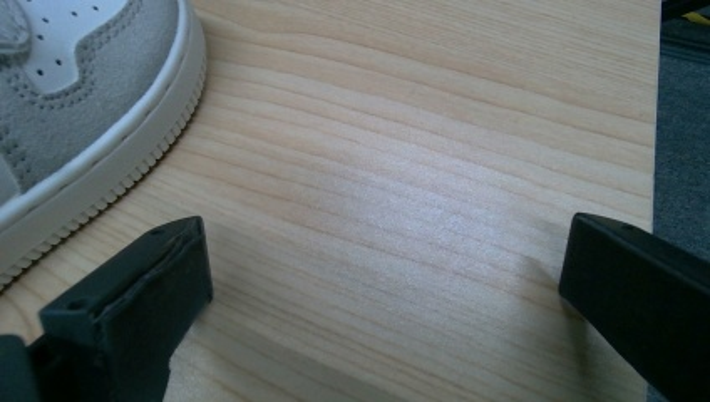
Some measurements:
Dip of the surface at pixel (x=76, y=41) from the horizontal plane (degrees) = 50
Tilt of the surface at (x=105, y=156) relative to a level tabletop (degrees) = 87
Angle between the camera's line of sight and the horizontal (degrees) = 64
